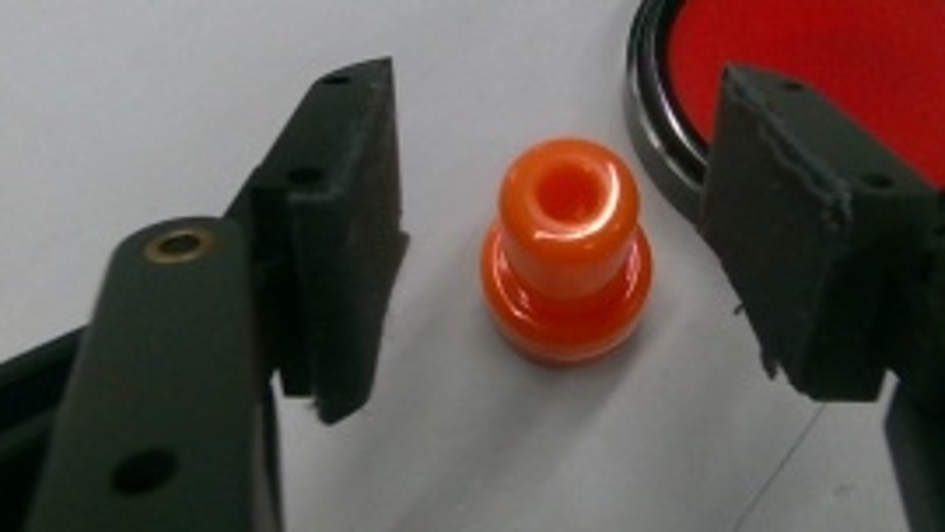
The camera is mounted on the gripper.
Would you mind estimating how wide the small orange stamp-like knob is?
2.5 centimetres
If I'm looking through this camera, how far away is the small orange stamp-like knob?
9.4 centimetres
